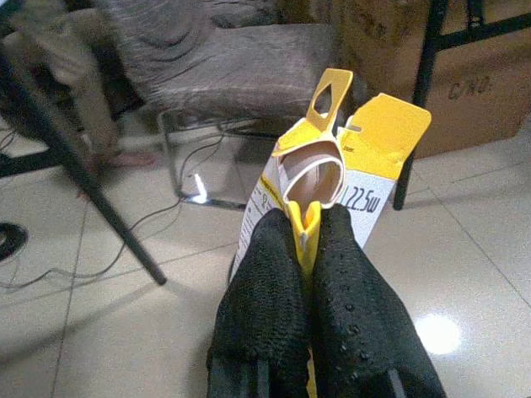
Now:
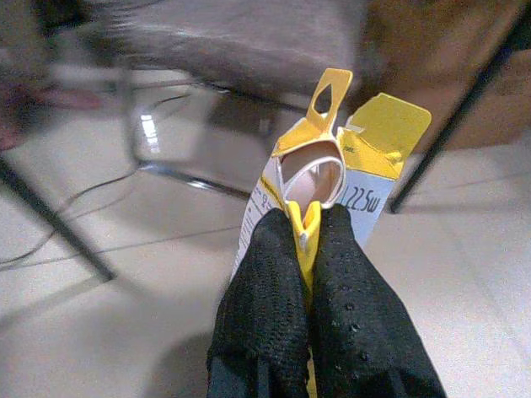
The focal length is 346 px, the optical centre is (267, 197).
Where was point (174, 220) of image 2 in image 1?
[210, 236]
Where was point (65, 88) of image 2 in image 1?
[129, 152]
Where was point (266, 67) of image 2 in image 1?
[253, 100]
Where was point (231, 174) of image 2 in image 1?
hidden
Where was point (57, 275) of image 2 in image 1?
[125, 284]
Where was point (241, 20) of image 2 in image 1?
[235, 74]
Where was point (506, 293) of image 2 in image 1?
[518, 269]
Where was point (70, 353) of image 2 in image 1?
[134, 339]
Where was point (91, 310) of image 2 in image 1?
[149, 307]
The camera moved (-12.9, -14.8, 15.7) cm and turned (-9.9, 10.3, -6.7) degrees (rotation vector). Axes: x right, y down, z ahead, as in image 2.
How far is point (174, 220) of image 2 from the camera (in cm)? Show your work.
Same point in image 1: (210, 236)
Lens distortion: small
With the camera's turn undone = (210, 236) rotated by (9.9, -10.3, 6.7) degrees = (143, 165)
Disparity in y = 165 - 220 = -55 px
Pixels from centre = 165 - 197 = -32 px
Depth = (focal length · move down - pixels from centre · move ahead) / disparity = (346 · (-14.8) - (-32) · 15.7) / (-55) = (-5120.8 - (-502.4)) / (-55) = -4618.4 / (-55) = 84.0 cm
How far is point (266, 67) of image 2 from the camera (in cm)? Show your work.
Same point in image 1: (253, 100)
Lens distortion: small
With the camera's turn undone = (253, 100) rotated by (9.9, -10.3, 6.7) degrees = (203, 24)
Disparity in x = 203 - 266 = -63 px
Pixels from centre = 203 - 267 = -64 px
Depth = (focal length · move right - pixels from centre · move ahead) / disparity = (346 · (-12.9) - (-64) · 15.7) / (-63) = (-4463.4 - (-1004.8)) / (-63) = -3458.6 / (-63) = 54.9 cm
